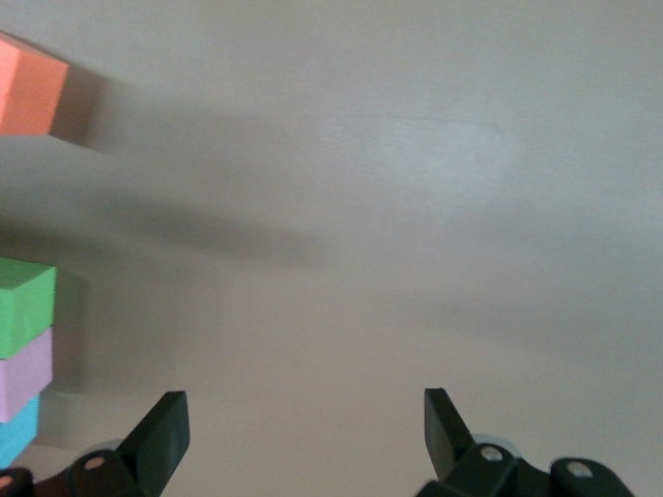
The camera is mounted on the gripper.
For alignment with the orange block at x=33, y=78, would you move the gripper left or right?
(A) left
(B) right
(A) left
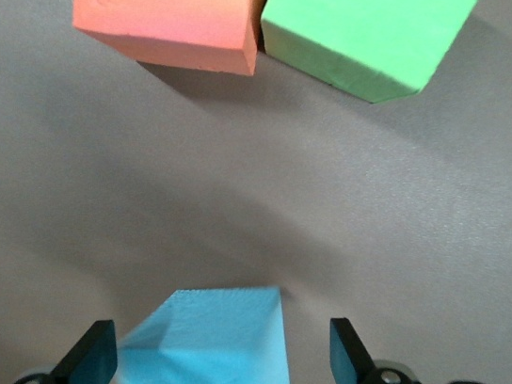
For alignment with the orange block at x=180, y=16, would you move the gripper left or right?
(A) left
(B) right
(A) left
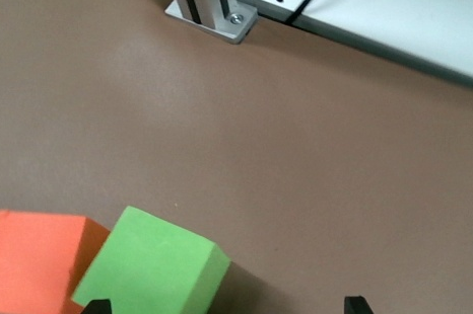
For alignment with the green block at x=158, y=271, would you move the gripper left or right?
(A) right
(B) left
(B) left
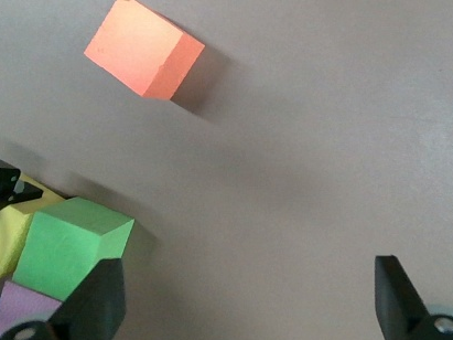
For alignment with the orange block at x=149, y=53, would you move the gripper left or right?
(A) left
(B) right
(A) left
